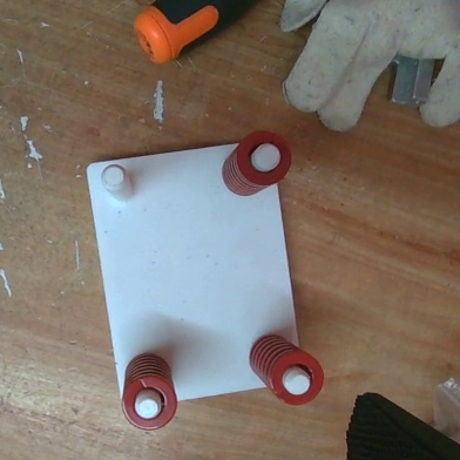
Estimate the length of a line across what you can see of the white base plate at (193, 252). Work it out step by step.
Physical size ≈ 15.7 cm
Edge pixels: (178, 153), (212, 394)
Apparent size = √((212 - 178)² + (394 - 153)²) = 243 px
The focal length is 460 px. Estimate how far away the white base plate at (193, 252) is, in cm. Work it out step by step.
Distance from the camera = focal length · physical size / apparent size = 460 · 15.7 / 243 = 29.7 cm
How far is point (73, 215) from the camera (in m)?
0.305
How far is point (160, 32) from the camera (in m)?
0.267
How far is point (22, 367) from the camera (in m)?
0.306
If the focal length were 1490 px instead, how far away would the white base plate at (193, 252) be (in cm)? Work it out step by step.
Distance from the camera = focal length · physical size / apparent size = 1490 · 15.7 / 243 = 96.3 cm
